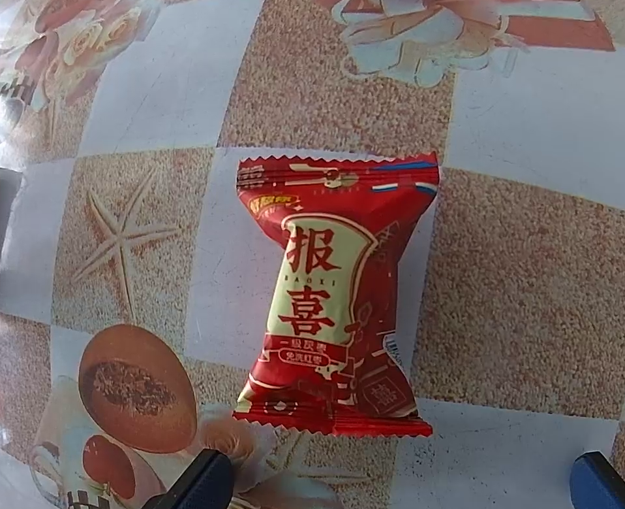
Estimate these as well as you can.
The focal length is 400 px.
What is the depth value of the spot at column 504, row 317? Somewhere near 9.9 centimetres.
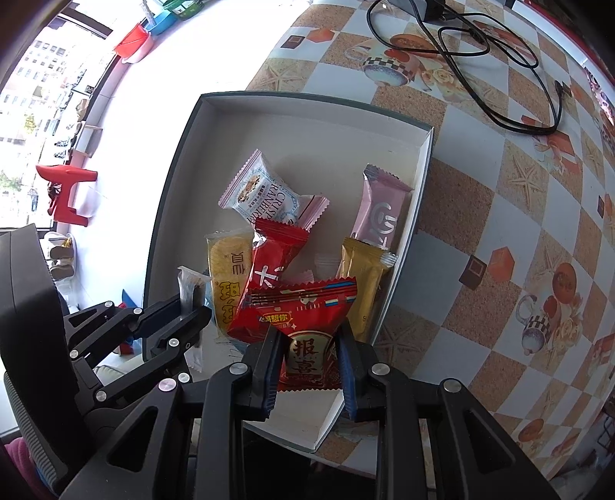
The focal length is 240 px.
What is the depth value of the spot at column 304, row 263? Somewhere near 18.1 centimetres.
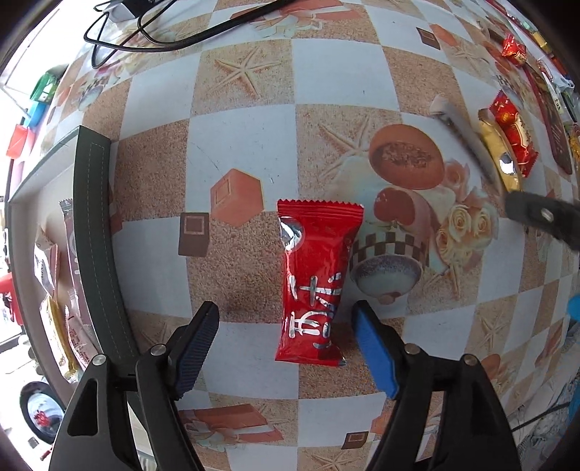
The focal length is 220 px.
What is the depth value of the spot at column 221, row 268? Somewhere near 12.2 centimetres.
